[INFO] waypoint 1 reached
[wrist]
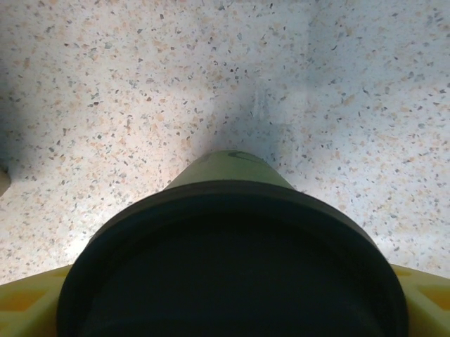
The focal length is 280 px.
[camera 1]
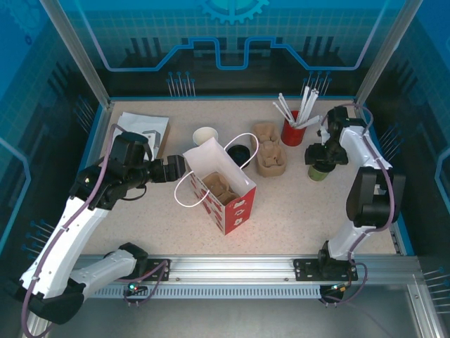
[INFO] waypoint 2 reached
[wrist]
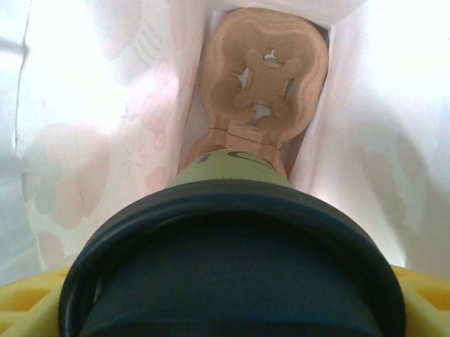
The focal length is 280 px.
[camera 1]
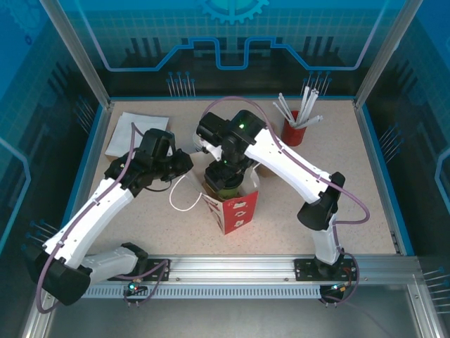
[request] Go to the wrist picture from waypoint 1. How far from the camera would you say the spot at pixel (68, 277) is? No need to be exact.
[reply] 0.06 m
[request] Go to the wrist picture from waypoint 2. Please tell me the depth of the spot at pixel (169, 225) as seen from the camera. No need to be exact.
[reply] 0.06 m
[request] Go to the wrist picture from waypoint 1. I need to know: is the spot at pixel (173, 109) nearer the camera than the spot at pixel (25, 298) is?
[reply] No
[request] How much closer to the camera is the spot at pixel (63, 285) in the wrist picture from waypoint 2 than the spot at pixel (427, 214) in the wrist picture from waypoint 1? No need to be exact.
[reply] 0.12 m
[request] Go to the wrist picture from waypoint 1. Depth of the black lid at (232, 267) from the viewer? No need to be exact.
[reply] 0.05 m
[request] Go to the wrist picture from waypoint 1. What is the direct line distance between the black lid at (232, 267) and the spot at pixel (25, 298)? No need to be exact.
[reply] 0.06 m
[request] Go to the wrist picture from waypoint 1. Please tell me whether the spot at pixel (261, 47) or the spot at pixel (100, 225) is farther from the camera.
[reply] The spot at pixel (100, 225)
